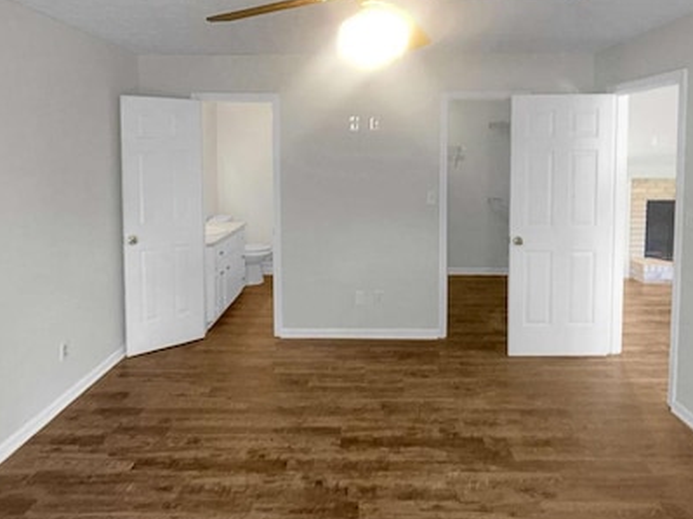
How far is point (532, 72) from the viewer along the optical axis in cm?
479

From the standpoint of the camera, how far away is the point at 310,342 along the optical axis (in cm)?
506

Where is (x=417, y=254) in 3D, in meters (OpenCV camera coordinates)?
(0.60, -0.05, 5.09)

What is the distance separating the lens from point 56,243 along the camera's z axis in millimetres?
3680

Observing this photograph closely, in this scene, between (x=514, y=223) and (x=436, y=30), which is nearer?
(x=436, y=30)

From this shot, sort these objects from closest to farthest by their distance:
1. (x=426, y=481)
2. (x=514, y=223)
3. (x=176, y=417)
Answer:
(x=426, y=481) < (x=176, y=417) < (x=514, y=223)

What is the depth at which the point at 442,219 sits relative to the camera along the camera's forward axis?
16.6ft

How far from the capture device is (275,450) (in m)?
3.22

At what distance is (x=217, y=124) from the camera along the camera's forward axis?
7.83 meters

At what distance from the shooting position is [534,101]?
4.41m

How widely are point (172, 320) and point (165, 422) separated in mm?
1476

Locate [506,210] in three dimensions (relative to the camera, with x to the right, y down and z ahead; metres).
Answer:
(2.06, -0.63, 7.81)

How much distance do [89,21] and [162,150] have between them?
3.80 feet

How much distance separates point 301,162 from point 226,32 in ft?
4.33

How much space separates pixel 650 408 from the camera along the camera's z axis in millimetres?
3671

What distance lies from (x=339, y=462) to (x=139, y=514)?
0.94m

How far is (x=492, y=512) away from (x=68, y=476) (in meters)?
1.97

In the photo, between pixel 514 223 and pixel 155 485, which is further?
pixel 514 223

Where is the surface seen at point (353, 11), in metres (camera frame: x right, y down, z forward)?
(0.04, -1.42, 3.46)

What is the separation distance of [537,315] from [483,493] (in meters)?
2.13

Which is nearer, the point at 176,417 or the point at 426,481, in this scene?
the point at 426,481

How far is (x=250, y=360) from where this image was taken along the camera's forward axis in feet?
15.2

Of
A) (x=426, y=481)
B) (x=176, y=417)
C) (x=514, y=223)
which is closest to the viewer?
(x=426, y=481)
